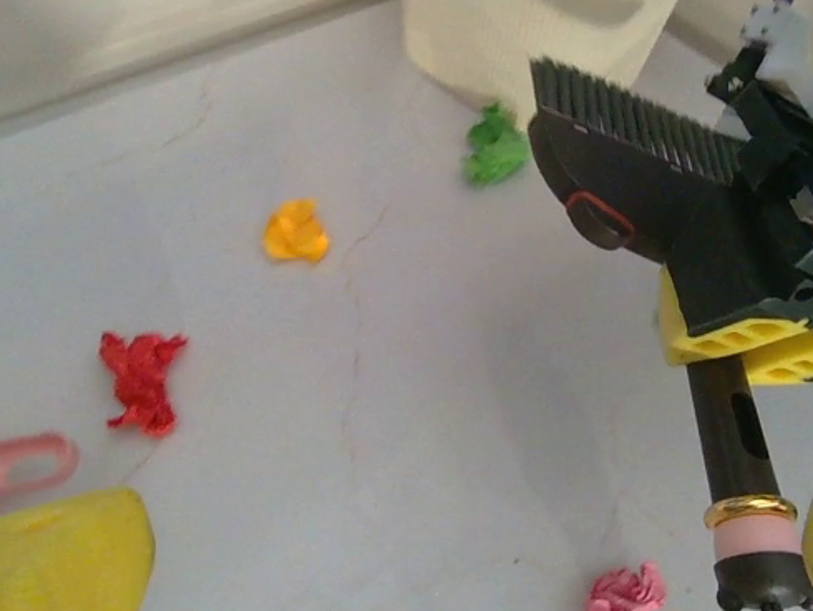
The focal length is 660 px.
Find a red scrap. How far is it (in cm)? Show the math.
Location: (138, 364)
Opposite edges: (137, 424), (144, 333)
Size in the image = sqrt((144 - 137)^2 + (424 - 333)^2) = 91 px
Actual size: about 5.2 cm
Depth = focal length * actual size / size in the image = 660 * 5.2 / 91 = 37.7 cm
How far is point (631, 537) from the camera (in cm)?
37.1
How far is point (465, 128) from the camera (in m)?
0.56
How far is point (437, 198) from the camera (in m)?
0.51
